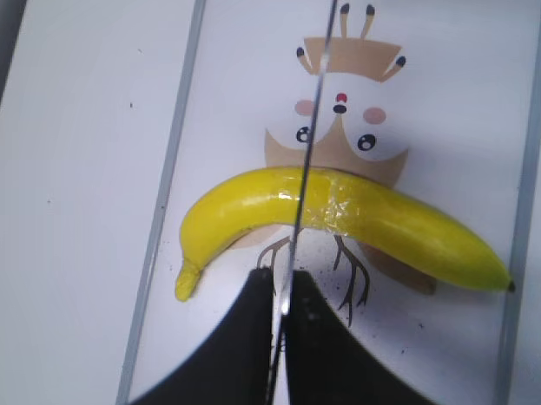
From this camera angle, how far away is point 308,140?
0.875ft

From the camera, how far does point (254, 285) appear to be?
0.105 meters

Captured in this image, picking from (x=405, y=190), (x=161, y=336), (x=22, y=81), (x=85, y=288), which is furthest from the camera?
(x=22, y=81)

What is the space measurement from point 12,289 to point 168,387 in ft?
0.981

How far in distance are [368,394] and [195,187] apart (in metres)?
0.230

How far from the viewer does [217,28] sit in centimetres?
28.6

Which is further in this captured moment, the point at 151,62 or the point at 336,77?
the point at 151,62

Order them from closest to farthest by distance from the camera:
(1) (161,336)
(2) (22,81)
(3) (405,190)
(3) (405,190), (1) (161,336), (2) (22,81)

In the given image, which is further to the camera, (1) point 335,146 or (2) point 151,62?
(2) point 151,62

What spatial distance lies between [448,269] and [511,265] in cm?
4.7

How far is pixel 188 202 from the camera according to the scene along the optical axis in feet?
0.931

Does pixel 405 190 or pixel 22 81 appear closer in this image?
pixel 405 190

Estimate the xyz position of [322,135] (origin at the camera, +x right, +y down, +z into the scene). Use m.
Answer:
(0.033, -0.042, 0.265)

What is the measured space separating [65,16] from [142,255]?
0.190 m

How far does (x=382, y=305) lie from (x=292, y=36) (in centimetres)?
17.7

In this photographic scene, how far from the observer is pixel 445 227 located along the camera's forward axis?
0.220 m

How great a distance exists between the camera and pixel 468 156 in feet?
0.812

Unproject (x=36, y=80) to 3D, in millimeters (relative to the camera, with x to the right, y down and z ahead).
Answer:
(-175, -92, 319)

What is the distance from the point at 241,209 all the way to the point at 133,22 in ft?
0.555

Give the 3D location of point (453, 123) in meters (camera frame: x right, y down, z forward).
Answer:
(0.108, -0.047, 0.250)

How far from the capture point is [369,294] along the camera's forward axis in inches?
9.95

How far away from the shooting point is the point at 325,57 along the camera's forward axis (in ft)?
0.881

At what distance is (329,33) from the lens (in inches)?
10.62
